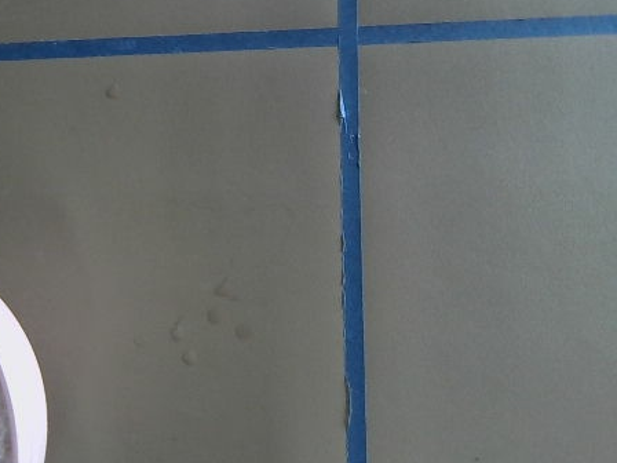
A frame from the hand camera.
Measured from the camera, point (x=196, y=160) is 0.342 m away.
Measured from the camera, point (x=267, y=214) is 0.341 m away.
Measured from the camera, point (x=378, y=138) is 0.341 m away.
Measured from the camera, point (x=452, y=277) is 0.339 m away.
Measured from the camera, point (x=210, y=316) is 0.341 m away.
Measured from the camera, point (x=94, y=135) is 0.343 m away.
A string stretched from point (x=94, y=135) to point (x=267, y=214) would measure 0.106 m.
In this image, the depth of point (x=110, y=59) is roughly 0.344 m.
